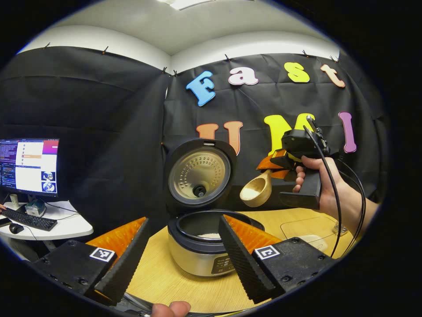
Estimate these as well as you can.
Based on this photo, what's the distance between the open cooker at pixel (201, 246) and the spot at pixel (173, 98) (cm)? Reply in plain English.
The open cooker at pixel (201, 246) and the spot at pixel (173, 98) sit about 115.9cm from each other.
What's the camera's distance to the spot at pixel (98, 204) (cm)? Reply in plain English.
From the lens, the spot at pixel (98, 204) is about 62.2cm away.
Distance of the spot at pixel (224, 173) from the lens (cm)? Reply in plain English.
The camera's distance to the spot at pixel (224, 173) comes out to 42.5cm.
